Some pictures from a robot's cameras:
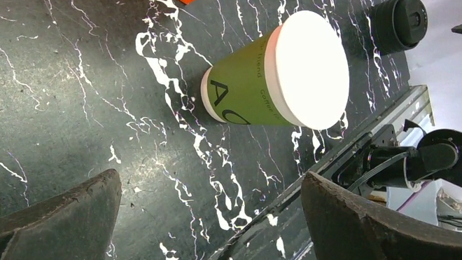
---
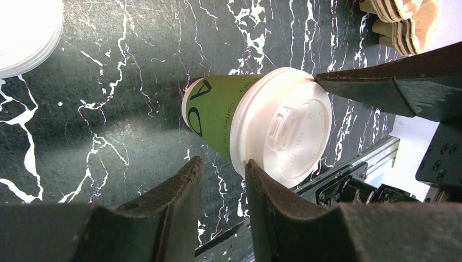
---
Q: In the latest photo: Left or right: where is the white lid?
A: Left.
